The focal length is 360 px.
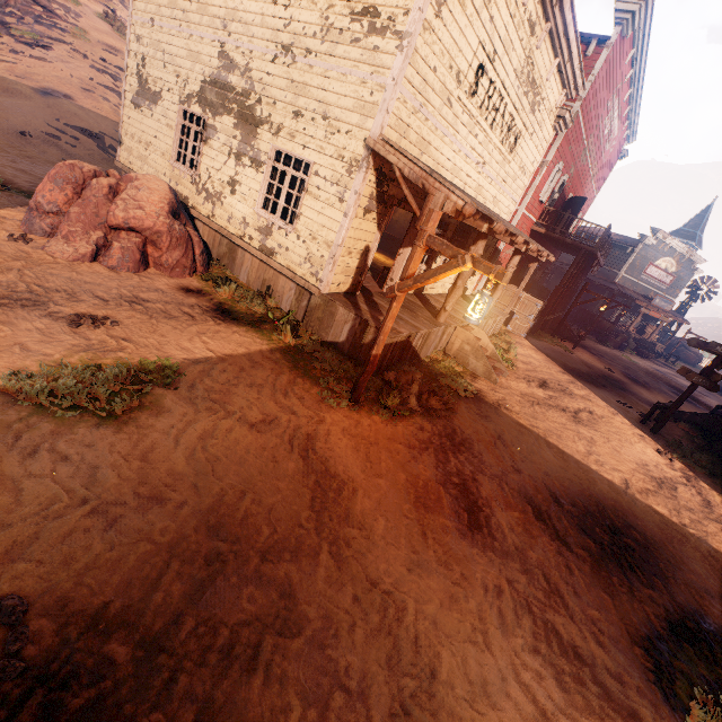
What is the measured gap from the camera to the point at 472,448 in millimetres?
6633

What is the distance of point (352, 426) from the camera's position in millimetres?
5816

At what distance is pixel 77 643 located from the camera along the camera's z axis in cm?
243

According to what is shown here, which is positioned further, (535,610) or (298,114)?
(298,114)

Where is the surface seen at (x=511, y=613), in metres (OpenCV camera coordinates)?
(1.63, 2.72, 3.90)

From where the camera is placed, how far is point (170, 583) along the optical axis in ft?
9.66

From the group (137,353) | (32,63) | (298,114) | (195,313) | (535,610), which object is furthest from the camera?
(32,63)

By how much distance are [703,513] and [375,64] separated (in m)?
11.4

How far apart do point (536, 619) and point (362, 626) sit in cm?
209

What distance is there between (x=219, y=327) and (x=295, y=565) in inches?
191

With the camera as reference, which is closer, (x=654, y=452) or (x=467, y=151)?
(x=467, y=151)

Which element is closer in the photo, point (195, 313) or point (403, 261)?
point (195, 313)

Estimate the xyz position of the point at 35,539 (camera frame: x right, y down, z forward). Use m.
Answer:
(-2.59, 1.42, 2.87)

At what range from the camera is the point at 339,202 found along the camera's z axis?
743cm

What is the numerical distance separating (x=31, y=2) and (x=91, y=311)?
2951 centimetres

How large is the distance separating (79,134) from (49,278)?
46.1ft

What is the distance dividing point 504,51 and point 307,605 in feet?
37.3

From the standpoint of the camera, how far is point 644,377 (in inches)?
817

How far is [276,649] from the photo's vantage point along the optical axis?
112 inches

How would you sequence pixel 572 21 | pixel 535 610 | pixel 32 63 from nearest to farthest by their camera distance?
1. pixel 535 610
2. pixel 572 21
3. pixel 32 63

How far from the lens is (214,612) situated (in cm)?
289

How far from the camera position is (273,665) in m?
2.72

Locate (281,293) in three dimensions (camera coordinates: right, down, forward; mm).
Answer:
(-1962, -1656, 8906)
